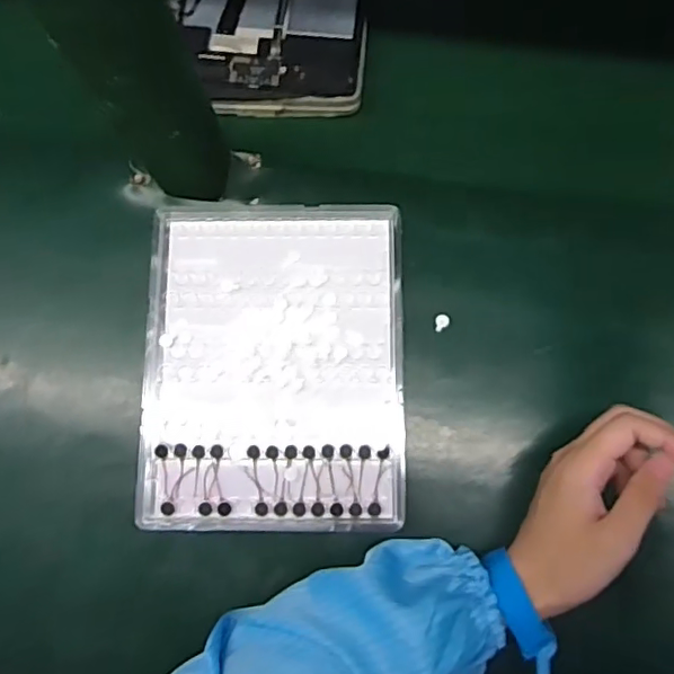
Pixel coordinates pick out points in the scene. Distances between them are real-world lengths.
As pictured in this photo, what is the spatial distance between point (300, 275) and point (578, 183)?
23.6cm

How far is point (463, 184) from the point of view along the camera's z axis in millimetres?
495

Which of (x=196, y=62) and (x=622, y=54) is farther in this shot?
(x=622, y=54)

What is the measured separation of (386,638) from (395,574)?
42 millimetres

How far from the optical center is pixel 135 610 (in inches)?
16.52

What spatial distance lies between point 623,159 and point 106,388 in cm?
43.0

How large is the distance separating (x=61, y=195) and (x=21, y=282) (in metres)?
0.070

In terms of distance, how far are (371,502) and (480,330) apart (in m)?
0.145

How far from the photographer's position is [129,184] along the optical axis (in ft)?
1.545

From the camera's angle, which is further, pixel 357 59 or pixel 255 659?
pixel 357 59

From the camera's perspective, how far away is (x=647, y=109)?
50.9 centimetres

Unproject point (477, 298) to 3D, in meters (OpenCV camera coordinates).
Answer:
(0.101, -0.028, 0.454)

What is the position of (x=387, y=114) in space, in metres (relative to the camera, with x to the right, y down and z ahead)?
(0.040, -0.179, 0.506)

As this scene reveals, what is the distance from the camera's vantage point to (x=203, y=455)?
16.06 inches

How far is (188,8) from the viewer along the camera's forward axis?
0.484 metres

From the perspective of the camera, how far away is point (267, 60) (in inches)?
18.57

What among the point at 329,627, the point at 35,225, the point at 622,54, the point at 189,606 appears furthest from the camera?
the point at 622,54

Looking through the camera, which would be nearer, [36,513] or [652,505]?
[652,505]

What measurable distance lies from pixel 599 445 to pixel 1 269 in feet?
1.394

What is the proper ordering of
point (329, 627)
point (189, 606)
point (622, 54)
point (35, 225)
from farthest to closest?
point (622, 54) → point (35, 225) → point (189, 606) → point (329, 627)

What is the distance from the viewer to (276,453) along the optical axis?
0.406m

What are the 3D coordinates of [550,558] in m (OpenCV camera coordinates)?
(0.123, 0.128, 0.363)

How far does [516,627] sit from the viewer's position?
36.4 cm
